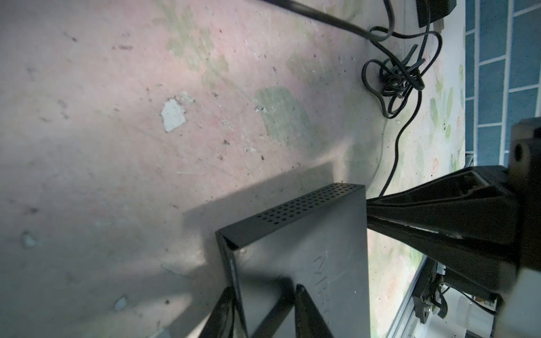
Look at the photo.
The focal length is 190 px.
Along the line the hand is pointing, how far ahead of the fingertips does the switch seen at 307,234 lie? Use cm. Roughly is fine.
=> 2 centimeters
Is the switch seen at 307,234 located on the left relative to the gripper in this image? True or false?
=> false
